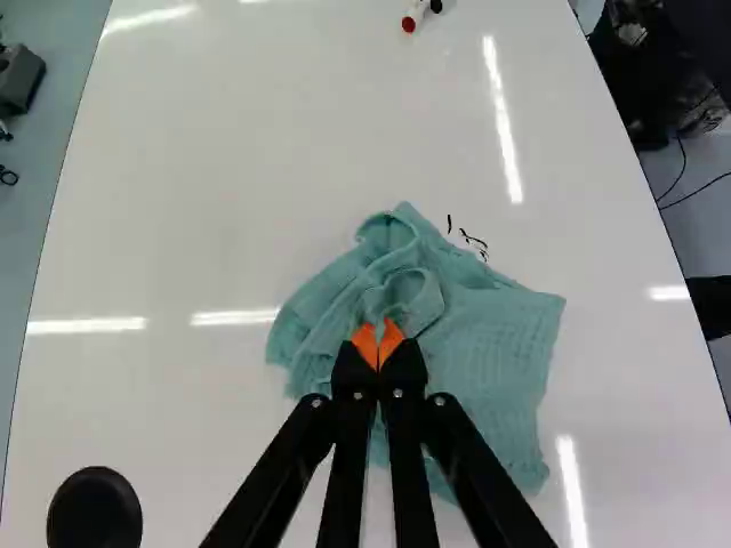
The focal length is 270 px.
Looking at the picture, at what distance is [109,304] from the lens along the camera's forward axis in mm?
235

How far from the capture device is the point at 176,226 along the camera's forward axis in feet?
0.831

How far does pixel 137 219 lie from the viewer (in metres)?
0.256

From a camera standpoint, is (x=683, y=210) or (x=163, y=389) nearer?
(x=163, y=389)

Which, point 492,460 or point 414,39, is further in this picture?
point 414,39

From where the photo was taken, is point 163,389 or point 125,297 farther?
point 125,297

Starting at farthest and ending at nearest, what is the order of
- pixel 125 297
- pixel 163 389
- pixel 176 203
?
pixel 176 203 → pixel 125 297 → pixel 163 389

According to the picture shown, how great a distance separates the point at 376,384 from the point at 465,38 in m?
0.381

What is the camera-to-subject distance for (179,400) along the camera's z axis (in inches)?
8.38

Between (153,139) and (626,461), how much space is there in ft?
1.684

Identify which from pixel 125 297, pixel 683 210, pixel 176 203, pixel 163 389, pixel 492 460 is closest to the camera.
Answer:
pixel 492 460

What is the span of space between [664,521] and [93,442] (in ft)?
1.422

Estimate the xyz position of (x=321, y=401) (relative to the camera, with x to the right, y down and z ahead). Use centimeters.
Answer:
(-2.6, 5.4, 12.6)

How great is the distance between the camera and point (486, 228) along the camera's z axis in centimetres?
24.4

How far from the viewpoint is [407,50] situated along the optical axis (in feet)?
0.981

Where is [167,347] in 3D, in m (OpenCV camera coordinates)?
(-0.174, 0.052, 0.224)

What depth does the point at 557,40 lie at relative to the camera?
0.970 feet

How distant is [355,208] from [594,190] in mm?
222

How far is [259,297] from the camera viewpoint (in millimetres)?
234

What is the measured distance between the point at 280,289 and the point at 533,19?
415mm

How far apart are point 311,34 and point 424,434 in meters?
0.417

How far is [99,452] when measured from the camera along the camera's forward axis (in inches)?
7.98

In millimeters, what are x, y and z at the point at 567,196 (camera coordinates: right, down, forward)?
(175, -81, 249)
